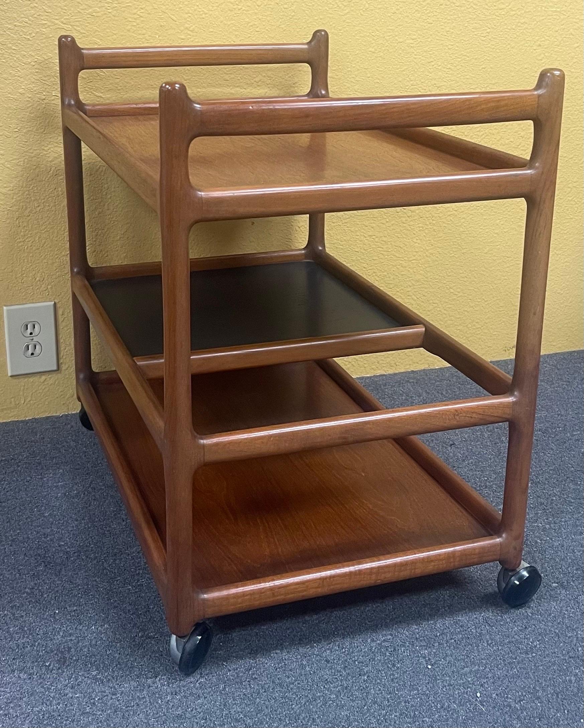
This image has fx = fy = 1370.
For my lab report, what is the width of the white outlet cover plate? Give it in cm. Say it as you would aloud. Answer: Eight centimetres
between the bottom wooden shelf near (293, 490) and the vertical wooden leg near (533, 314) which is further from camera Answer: The bottom wooden shelf
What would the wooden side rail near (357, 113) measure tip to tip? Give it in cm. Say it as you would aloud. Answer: Thirty-nine centimetres
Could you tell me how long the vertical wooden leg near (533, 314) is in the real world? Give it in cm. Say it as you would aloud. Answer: Sixty-two centimetres
